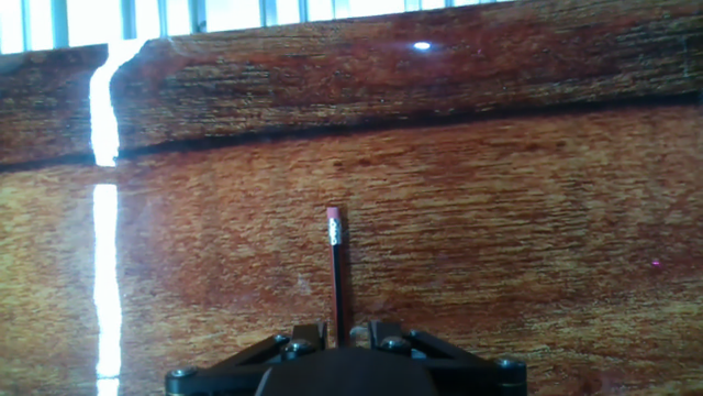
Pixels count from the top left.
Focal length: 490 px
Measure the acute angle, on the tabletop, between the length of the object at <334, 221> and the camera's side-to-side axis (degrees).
87°
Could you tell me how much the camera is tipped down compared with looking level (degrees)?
86°
